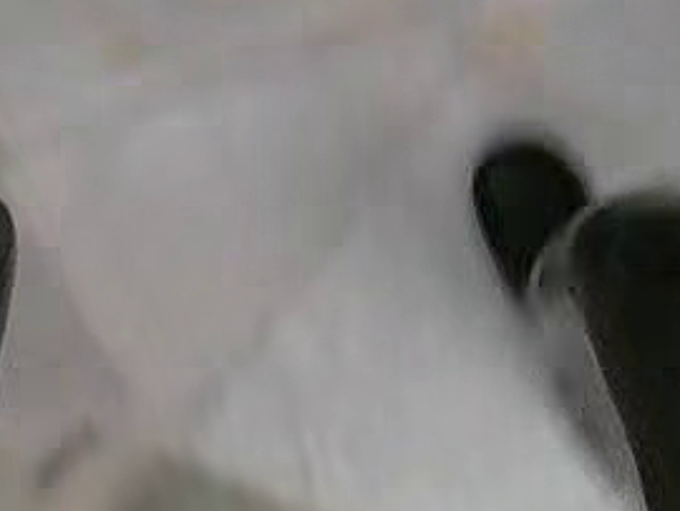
The spot at pixel (41,346) — depth?
67.9 cm.
What's the range from the camera to the spot at pixel (351,144)?
62.8 cm.
Distance of the spot at pixel (11,112) relative to the spot at pixel (205,162)?
13.2 cm.
What's the distance to the spot at pixel (205,162) from the camera position?
63.6 cm.
Under 120 cm from the camera, the spot at pixel (11,112)?
Yes.
If I'm looking through this camera, how far away is the spot at pixel (338,28)?
61.0 cm.
What's the z-distance of the spot at pixel (290,461) from the camera?
68.6 cm.
Checking: how far is the spot at pixel (129,134) from my camera right now?
63.5 cm.
